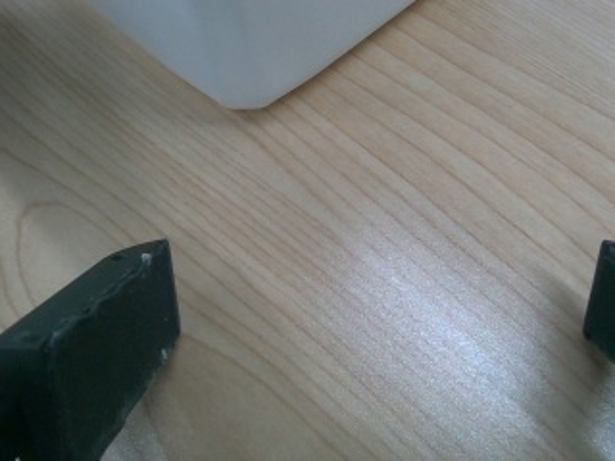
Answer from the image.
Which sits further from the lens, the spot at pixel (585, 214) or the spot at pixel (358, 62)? The spot at pixel (358, 62) is the farther one.
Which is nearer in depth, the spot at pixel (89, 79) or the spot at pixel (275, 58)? Going with the spot at pixel (275, 58).
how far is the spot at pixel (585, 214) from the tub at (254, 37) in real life Straight line: 3.7 in.
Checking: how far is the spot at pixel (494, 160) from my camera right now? The camera is 4.5 in from the spot at pixel (494, 160).
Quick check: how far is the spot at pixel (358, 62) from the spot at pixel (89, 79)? About 3.4 in, straight-line.
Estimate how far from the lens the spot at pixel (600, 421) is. The depth is 3.3 in.
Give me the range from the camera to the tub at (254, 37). Close to 3.6 in.
